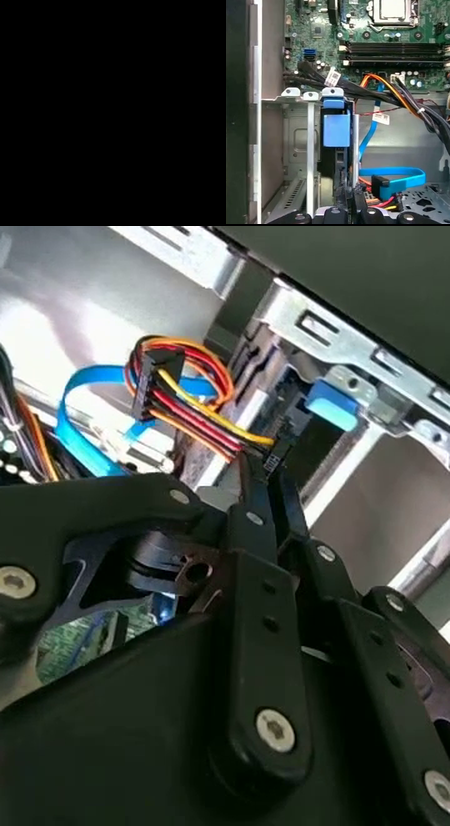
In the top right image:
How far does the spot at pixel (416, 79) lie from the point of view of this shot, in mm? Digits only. 309
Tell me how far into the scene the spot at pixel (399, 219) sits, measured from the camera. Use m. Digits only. 0.106
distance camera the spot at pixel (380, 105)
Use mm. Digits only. 276
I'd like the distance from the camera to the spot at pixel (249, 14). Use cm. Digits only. 16.0
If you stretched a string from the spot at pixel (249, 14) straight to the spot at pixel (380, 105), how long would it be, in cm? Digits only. 18.0
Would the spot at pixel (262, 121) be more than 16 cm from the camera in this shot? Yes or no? yes
